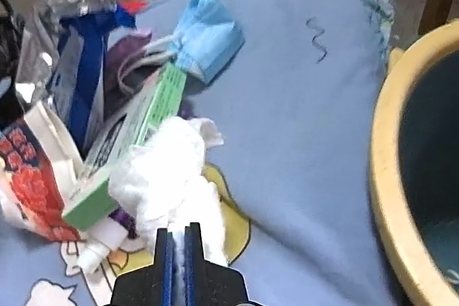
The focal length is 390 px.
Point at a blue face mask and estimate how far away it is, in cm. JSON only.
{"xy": [211, 36], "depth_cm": 31.4}
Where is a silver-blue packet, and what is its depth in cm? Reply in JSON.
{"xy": [72, 55], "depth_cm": 25.2}
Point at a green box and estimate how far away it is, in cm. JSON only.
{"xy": [135, 131], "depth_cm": 23.2}
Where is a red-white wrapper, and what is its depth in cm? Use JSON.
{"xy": [28, 175], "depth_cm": 25.8}
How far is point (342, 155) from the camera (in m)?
0.23
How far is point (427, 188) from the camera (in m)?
0.34
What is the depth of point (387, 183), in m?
0.18
